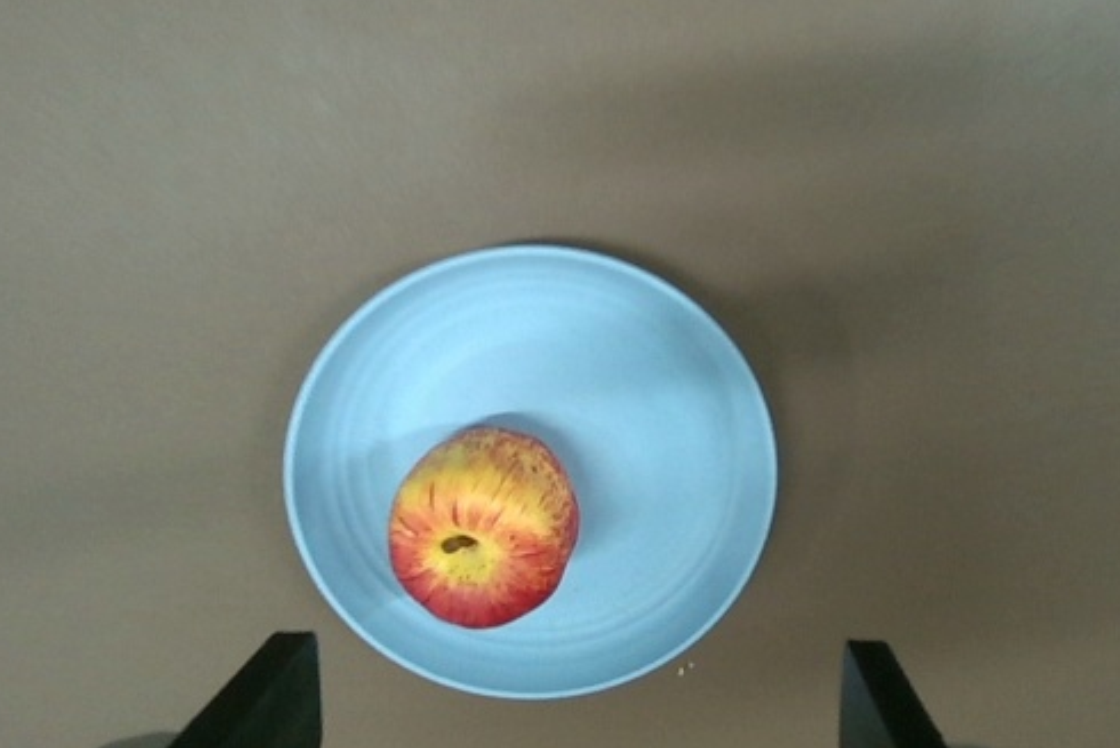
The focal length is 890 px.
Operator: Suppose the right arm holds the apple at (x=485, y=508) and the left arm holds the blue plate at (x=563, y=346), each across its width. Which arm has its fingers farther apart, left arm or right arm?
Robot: Left arm
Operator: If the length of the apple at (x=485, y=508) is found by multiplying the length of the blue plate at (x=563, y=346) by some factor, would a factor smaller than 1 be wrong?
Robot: No
